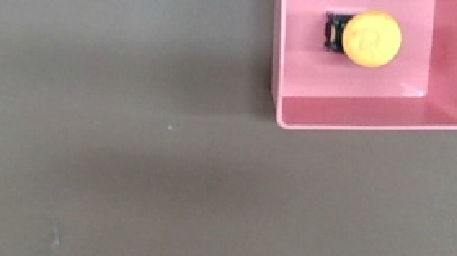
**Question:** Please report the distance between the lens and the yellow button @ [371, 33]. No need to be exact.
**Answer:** 43 cm

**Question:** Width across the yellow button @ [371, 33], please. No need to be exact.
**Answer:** 4 cm

